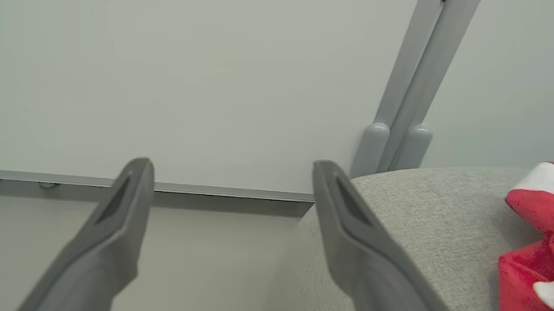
Query: 20 cm: is pixel (435, 267) farther than that from the camera?
Result: yes
Query: What is the depth value of pixel (82, 130)?
Result: approximately 58.5 cm
Query: Quick one: depth of pixel (506, 128)?
Result: approximately 67.3 cm
Query: farther from camera: pixel (98, 29) or pixel (425, 227)?
Result: pixel (98, 29)
Query: Is it pixel (474, 90) or pixel (341, 273) that's farther from the camera?
Result: pixel (474, 90)
Query: Estimate the distance that separates pixel (425, 227) and pixel (506, 128).
Result: approximately 44.7 cm
